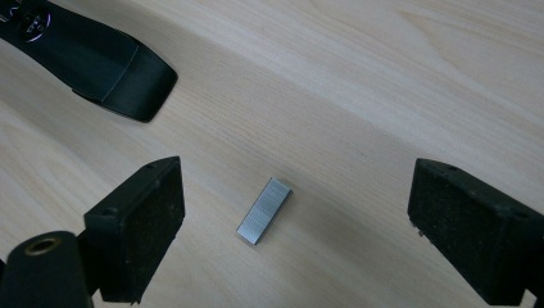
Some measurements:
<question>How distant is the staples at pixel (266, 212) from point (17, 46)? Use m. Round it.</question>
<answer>I get 0.21 meters.</answer>
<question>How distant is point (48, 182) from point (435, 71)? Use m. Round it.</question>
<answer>I get 0.25 meters.</answer>
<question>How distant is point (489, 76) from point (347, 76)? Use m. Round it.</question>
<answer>I get 0.07 meters.</answer>
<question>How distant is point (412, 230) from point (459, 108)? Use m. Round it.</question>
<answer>I get 0.07 meters.</answer>
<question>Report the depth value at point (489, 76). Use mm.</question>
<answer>148 millimeters, roughly.</answer>
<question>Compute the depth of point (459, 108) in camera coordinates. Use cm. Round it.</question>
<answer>About 15 centimeters.</answer>
